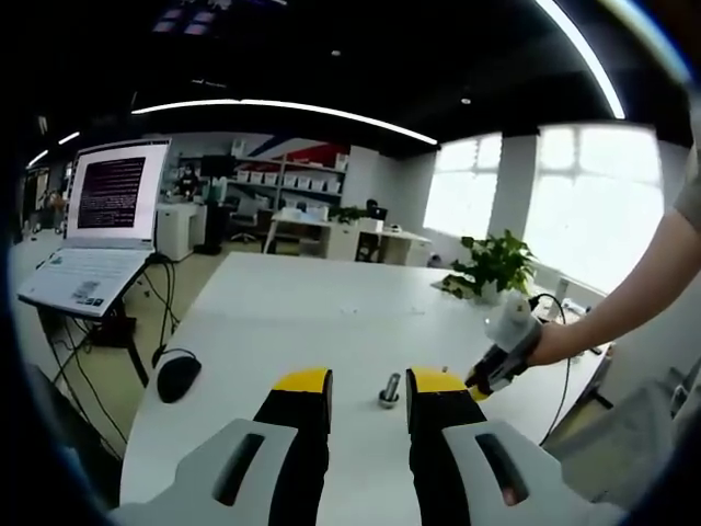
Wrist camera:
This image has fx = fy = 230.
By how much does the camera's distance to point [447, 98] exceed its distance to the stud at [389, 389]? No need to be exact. 2.4m.
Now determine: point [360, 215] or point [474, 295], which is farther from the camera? Point [360, 215].
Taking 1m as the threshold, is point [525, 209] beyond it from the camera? Yes.
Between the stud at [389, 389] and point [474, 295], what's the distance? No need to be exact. 0.9m.
